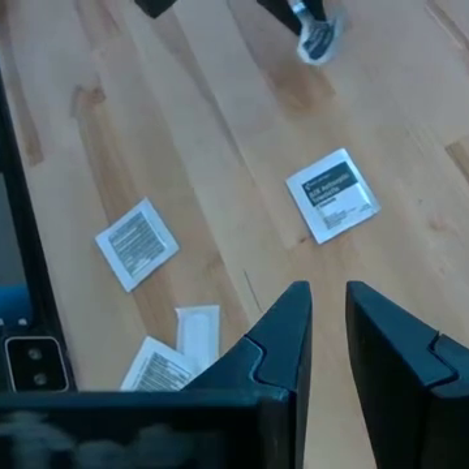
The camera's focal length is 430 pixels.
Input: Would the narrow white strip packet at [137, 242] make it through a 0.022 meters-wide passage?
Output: No
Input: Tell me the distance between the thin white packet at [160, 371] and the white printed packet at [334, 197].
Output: That's roughly 0.173 meters.
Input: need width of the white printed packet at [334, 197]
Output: 0.050 meters wide.
